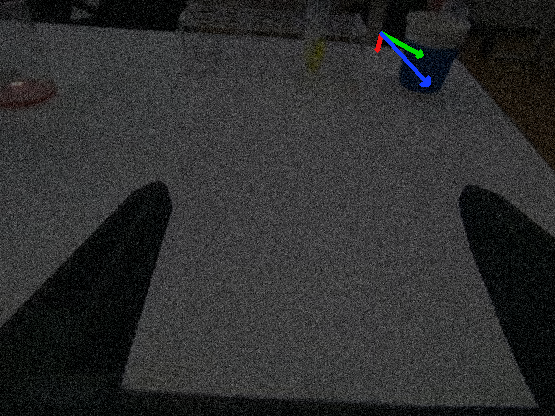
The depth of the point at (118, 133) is 40.5 cm.
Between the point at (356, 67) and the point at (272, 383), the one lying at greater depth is the point at (356, 67).
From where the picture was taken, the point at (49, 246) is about 28.7 cm away.
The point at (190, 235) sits 30.3 cm from the camera.
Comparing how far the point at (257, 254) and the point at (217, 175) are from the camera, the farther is the point at (217, 175).
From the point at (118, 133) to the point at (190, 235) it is 17.5 cm.
